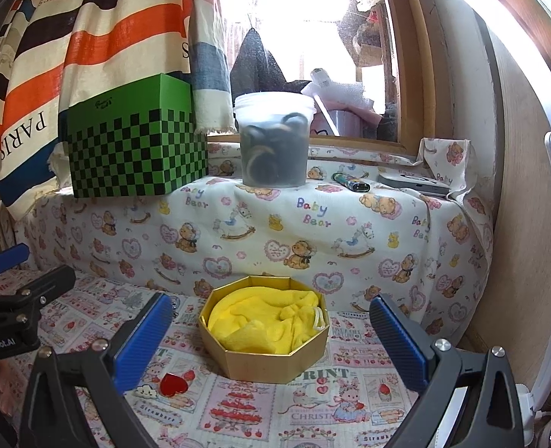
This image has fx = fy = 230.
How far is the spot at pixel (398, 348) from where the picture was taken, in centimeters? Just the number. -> 7.0
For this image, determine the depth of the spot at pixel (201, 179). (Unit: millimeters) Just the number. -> 294
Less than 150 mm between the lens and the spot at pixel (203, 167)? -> Nope.
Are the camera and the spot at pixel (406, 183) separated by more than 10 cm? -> Yep.
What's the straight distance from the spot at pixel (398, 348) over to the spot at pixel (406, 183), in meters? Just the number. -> 0.232
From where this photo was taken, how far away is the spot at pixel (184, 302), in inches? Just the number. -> 10.6
